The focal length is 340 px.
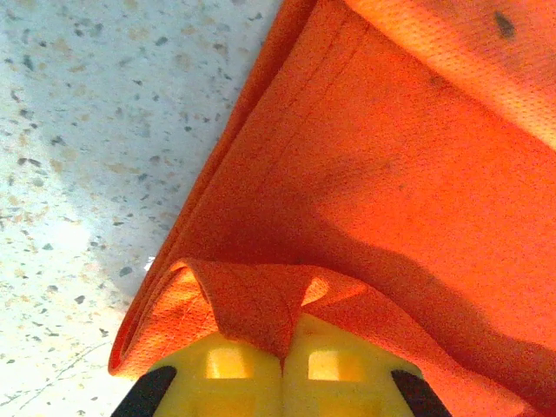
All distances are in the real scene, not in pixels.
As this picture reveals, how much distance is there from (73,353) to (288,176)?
99 mm

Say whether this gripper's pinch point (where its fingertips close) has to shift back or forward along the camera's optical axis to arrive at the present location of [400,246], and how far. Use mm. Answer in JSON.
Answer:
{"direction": "forward", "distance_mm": 26}

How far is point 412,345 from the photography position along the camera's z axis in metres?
0.118

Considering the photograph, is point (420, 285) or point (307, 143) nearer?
point (307, 143)

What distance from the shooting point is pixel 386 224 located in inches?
4.51

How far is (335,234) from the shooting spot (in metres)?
0.112

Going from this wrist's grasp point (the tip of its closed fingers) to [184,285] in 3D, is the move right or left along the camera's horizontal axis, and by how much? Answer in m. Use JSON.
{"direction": "left", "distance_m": 0.027}

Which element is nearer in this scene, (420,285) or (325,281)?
(325,281)

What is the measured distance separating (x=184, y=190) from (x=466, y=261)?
0.105m

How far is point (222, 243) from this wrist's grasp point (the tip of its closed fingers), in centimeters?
3.2

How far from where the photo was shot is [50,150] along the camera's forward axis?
93mm

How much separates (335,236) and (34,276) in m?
0.097

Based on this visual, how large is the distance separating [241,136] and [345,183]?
0.116 ft

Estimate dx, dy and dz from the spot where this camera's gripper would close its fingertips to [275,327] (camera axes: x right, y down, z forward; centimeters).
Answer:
(-0.2, -0.7, -1.5)

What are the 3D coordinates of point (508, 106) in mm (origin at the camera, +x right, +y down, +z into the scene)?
(67, -30, 97)

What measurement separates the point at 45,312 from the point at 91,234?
0.113ft

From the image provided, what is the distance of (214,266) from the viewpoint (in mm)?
87

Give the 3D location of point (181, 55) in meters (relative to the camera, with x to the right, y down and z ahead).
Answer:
(-0.025, -0.040, 0.088)

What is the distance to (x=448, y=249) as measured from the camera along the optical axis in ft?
0.402

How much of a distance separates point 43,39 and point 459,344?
17.5cm

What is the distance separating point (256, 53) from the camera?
91 millimetres

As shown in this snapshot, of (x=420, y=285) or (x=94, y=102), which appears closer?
(x=94, y=102)

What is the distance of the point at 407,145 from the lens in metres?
0.106

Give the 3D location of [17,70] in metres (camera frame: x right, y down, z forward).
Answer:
(-0.066, -0.035, 0.085)

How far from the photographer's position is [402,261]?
12.1 centimetres
